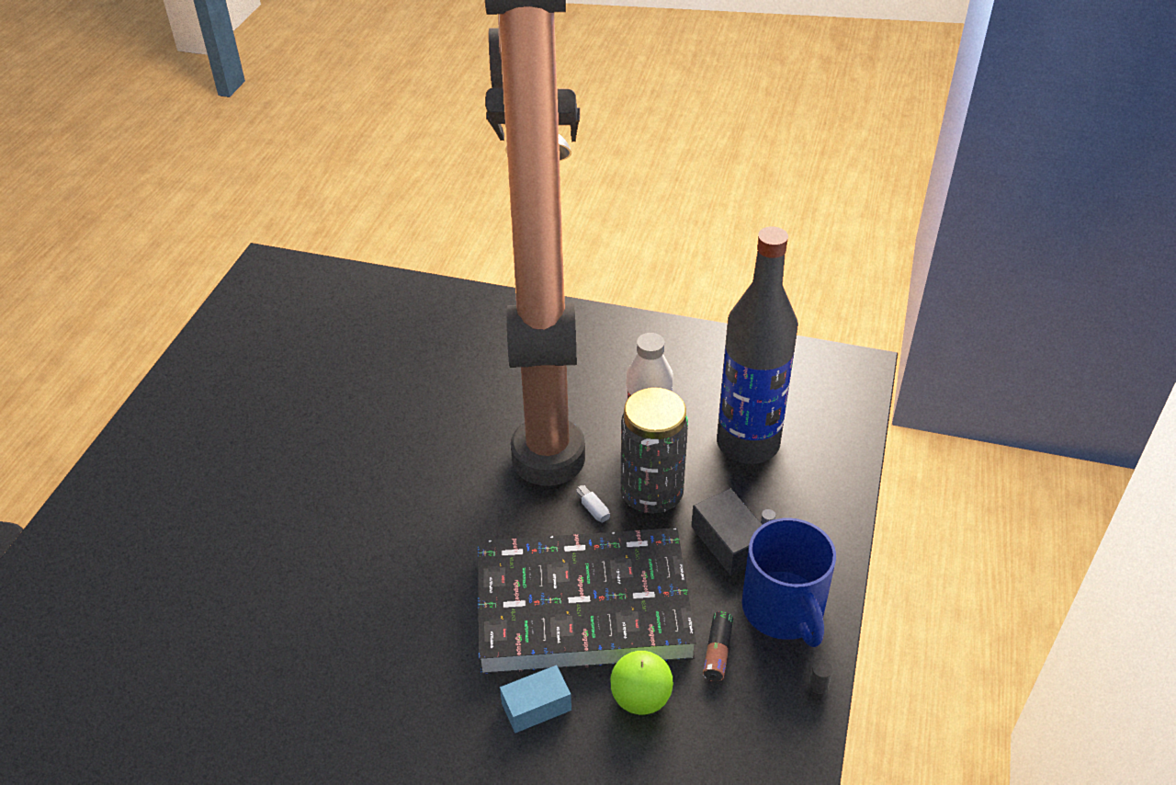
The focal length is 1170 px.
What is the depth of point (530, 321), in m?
1.204
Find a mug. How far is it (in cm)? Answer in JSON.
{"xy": [788, 563], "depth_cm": 124.0}
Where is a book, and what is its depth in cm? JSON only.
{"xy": [582, 600], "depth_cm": 119.8}
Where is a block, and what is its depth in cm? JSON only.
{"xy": [726, 529], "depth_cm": 125.0}
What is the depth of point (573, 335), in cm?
120.8
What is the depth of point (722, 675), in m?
1.151
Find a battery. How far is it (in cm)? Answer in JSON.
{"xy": [718, 646], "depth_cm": 116.6}
